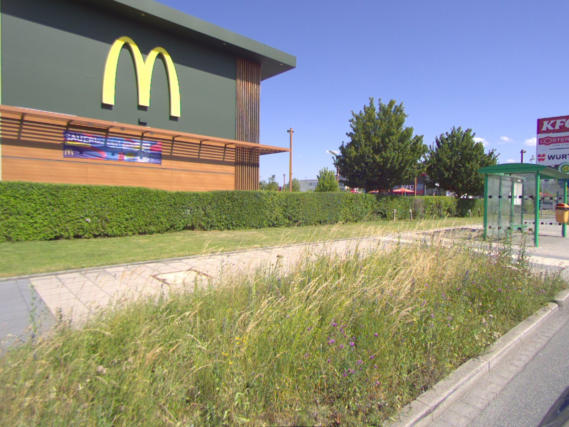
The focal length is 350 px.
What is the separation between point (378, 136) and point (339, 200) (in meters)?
5.18

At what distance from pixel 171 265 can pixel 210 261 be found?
0.77 meters

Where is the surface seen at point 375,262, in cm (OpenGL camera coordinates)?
(158, -81, -609)

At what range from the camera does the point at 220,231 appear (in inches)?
474

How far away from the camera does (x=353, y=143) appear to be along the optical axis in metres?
20.6

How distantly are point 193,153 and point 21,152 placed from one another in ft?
22.7

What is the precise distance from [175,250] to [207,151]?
1117 centimetres

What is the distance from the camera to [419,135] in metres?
18.0

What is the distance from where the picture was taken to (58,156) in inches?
568

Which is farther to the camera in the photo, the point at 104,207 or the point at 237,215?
the point at 237,215

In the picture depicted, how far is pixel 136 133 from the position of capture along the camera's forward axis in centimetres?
1627

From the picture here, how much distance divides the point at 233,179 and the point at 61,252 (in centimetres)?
1241

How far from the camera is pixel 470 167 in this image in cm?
2363

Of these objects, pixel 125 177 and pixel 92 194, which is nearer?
pixel 92 194

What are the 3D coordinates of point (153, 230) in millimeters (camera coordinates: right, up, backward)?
(-3972, -492, -10900)

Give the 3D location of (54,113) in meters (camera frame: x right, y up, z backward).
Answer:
(-8.55, 3.58, -13.44)

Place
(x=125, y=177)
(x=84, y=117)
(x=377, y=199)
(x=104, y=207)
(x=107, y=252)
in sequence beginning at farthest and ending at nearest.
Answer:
(x=377, y=199), (x=125, y=177), (x=84, y=117), (x=104, y=207), (x=107, y=252)

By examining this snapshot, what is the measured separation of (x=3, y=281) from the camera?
5.53 metres

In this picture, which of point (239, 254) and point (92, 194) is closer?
point (239, 254)

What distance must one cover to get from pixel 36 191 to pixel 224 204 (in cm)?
530

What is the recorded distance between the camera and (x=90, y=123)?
14287 millimetres

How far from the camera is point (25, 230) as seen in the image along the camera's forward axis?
897 cm

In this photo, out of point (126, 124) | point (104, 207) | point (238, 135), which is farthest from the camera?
point (238, 135)
